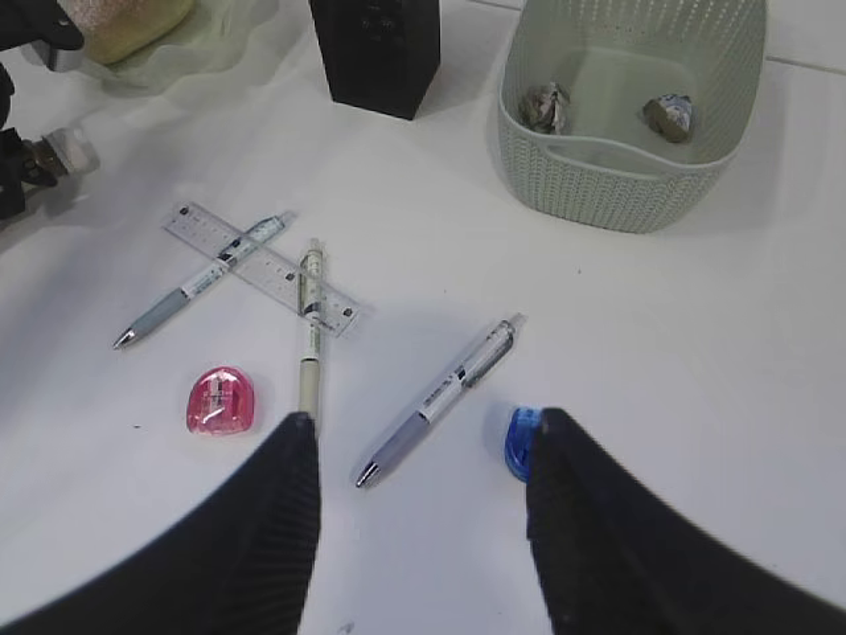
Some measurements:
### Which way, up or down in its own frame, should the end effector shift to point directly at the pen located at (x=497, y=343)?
Down

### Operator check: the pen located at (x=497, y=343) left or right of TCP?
Right

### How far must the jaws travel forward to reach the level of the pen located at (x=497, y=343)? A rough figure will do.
26 centimeters

